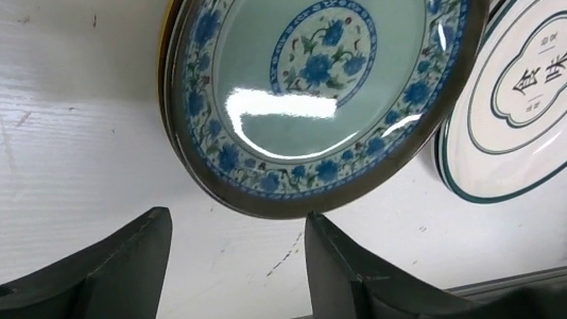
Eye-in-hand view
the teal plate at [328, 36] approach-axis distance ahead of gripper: 7.2 cm
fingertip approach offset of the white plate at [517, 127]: 12.6 cm
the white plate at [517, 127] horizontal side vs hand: right
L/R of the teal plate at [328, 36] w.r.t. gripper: right
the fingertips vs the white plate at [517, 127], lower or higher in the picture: lower
